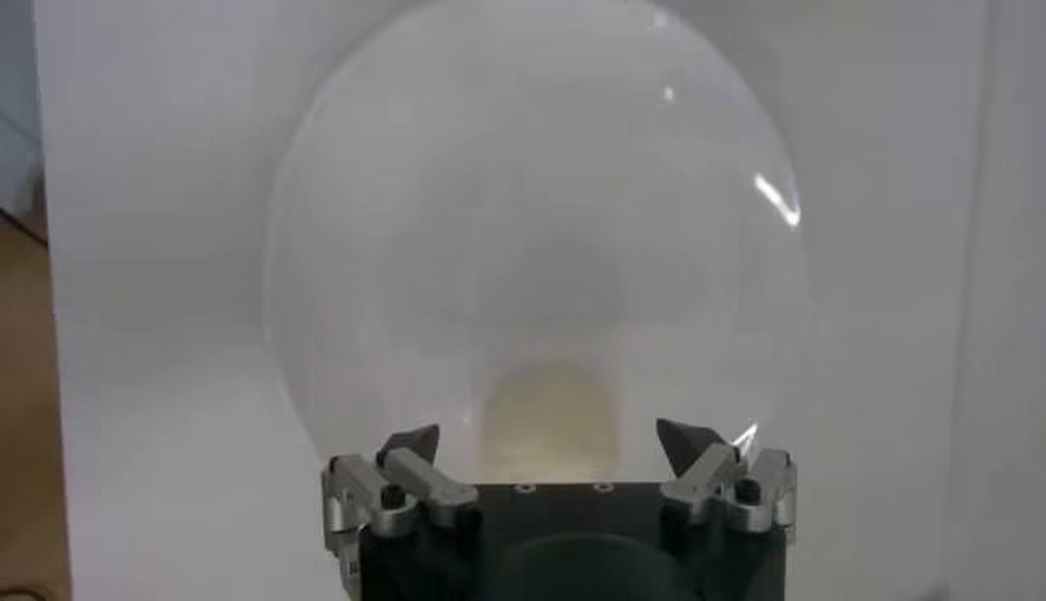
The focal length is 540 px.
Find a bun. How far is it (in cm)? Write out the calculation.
Position in the image: (551, 417)
Edge pixels: (483, 424), (616, 418)
Size in pixels = √((616 - 483)² + (424 - 418)²) = 133 px
Real size ≈ 8.3 cm
Depth = focal length × real size / size in pixels = 540 × 8.3 / 133 = 33.7 cm
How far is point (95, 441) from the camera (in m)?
0.253
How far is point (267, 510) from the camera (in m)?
0.278
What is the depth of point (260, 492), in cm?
27.6
